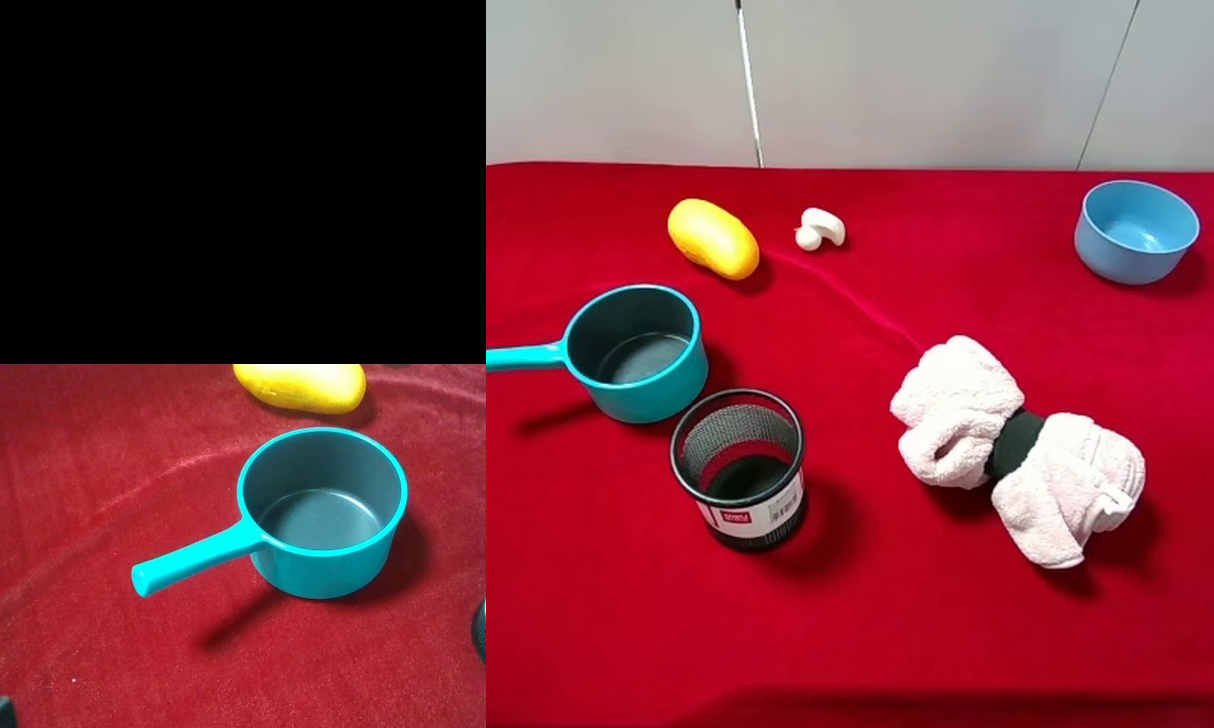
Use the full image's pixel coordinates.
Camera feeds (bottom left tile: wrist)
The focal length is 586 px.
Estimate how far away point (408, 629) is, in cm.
40.6
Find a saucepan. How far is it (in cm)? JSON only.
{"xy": [324, 515], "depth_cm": 45.4}
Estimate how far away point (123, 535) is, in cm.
46.0
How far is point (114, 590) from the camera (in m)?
0.434
